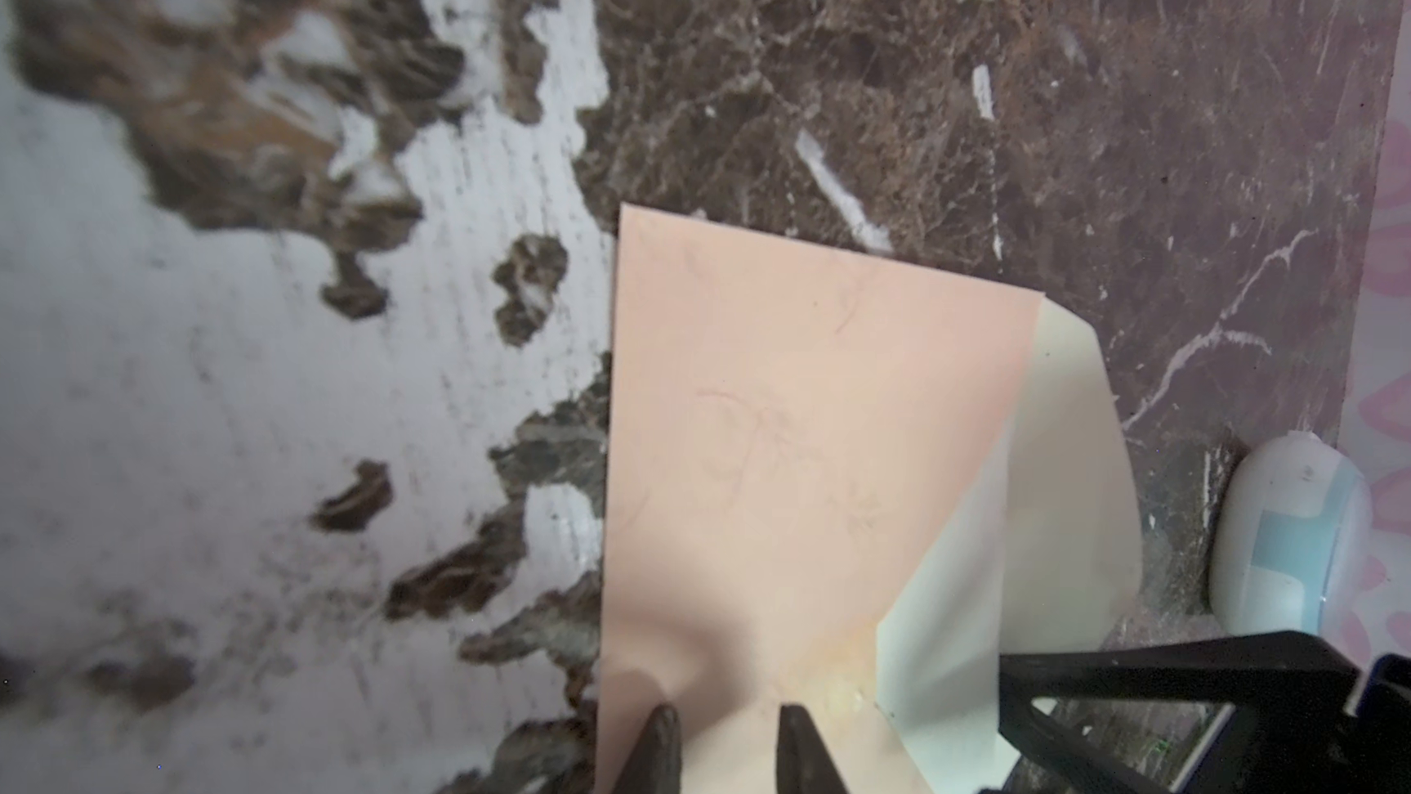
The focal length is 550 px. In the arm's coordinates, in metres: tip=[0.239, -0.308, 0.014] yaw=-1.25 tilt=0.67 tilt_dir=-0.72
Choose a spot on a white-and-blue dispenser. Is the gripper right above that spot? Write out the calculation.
White-and-blue dispenser: at (1286, 528)
Spot straight below the gripper: (699, 718)
Offset right in the image ≈ 0.292 m
Offset up in the image ≈ -0.017 m, ignoring height (the point only appears above the landing spot because of the viewpoint)
Image right, in the arm's axes = (cos(yaw), sin(yaw)) = (cos(-1.25), sin(-1.25)) = (0.315, -0.949)
Image up, in the arm's axes = (-sin(yaw), cos(yaw)) = (0.949, 0.315)
Move = offset right × image right + offset up × image up = 0.292 × (0.315, -0.949) + (-0.017) × (0.949, 0.315) = (0.076, -0.282) m
Target = tip + move = (0.239, -0.308) + (0.076, -0.282) = (0.315, -0.590) m
Length of the move = √(0.076² + (-0.282)²) = 0.292 m
Lined up (within 0.02 m)? 0.292 ≥ 0.02, so no
